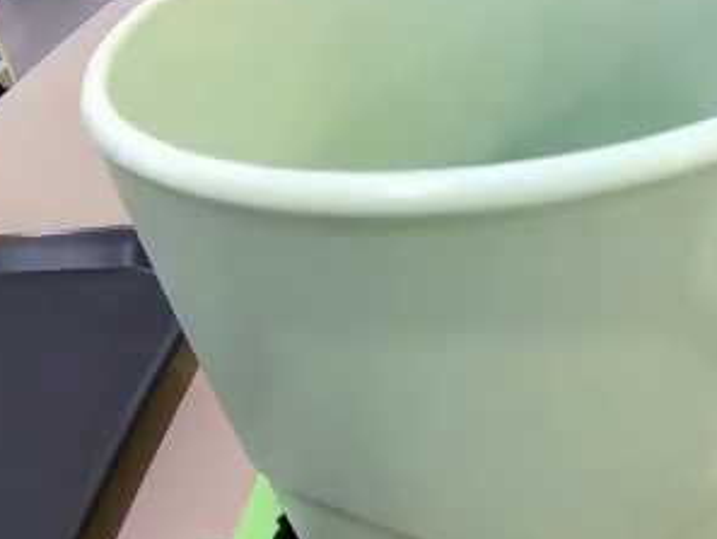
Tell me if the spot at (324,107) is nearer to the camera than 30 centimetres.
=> yes
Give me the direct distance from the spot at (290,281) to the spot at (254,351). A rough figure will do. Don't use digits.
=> one centimetre
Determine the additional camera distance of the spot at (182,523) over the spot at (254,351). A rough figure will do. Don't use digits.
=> eighteen centimetres
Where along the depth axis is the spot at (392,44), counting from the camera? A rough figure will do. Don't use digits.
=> twelve centimetres
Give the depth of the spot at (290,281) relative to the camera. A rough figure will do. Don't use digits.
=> six centimetres
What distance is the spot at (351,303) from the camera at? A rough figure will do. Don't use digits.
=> six centimetres
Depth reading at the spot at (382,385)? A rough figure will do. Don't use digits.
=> seven centimetres
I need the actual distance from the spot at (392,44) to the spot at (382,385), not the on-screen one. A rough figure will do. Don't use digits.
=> six centimetres
